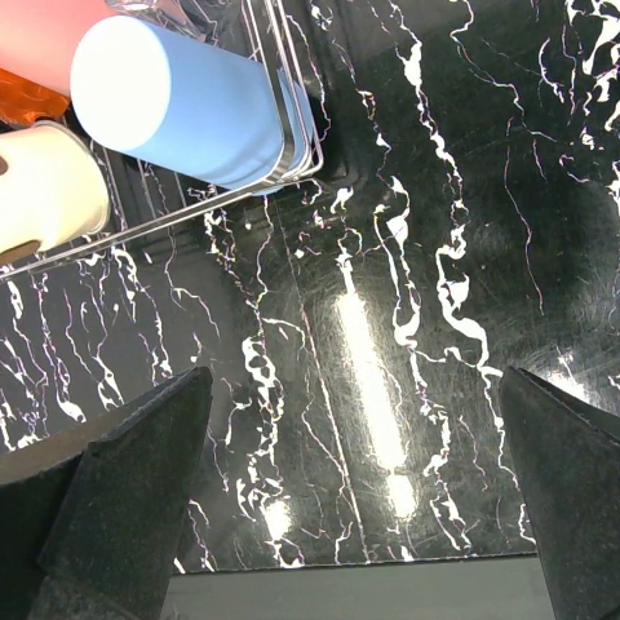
With focus locked on the orange mug, does the light blue cup sit in front of the focus or behind the focus?
=> In front of the focus
Sweeping your gaze from the left side of the picture, which of the pink tumbler or the light blue cup would you notice later?
=> The light blue cup
To approach the light blue cup from the side facing the orange mug, do I come in from the right or left, in the camera view?
=> Left
In the camera's view, which direction should the gripper travel to reach the pink tumbler, left or right?
=> Left
